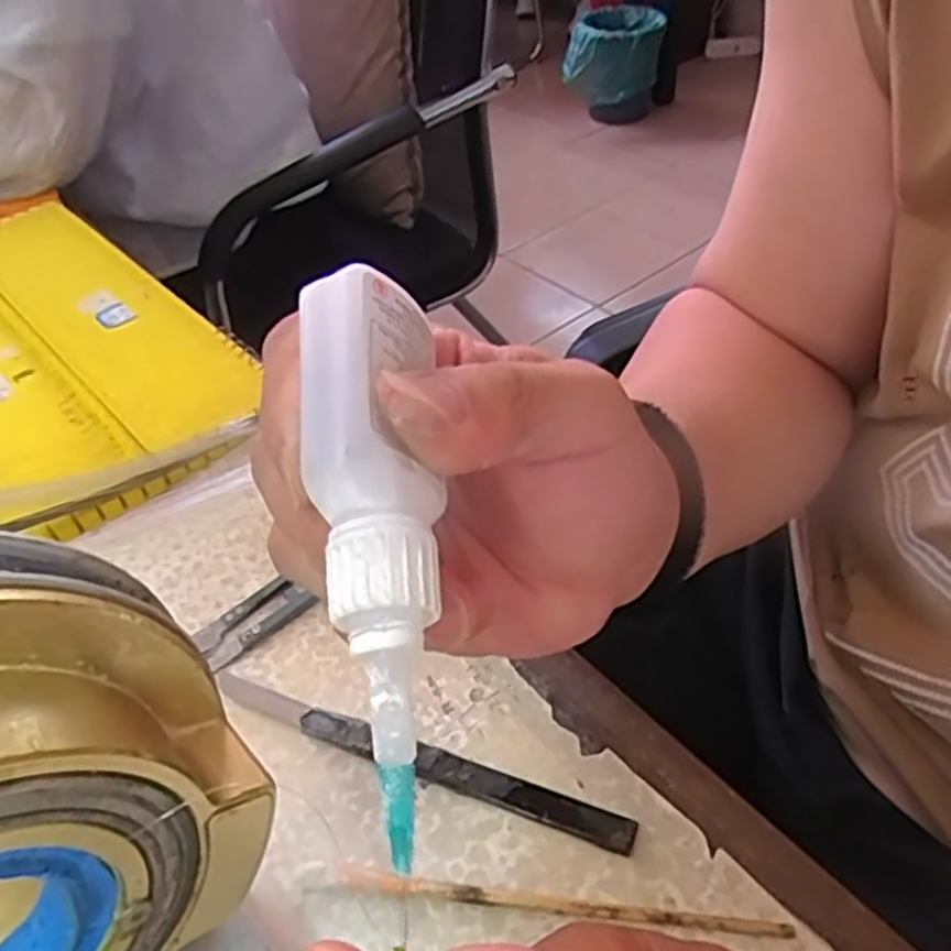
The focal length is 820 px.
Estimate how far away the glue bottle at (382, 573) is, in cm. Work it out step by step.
Endpoints: (355, 265), (401, 873)
Real span ≈ 11.9 cm
Span in the image = √((401 - 355)² + (873 - 265)²) = 610 px
Distance = focal length · real span / span in the image = 820 · 11.9 / 610 = 16.0 cm
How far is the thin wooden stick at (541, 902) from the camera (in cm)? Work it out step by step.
Endpoints: (344, 877), (794, 936)
Real span ≈ 14.6 cm
Span in the image = √((794 - 344)² + (936 - 877)²) = 454 px
Distance = focal length · real span / span in the image = 820 · 14.6 / 454 = 26.4 cm
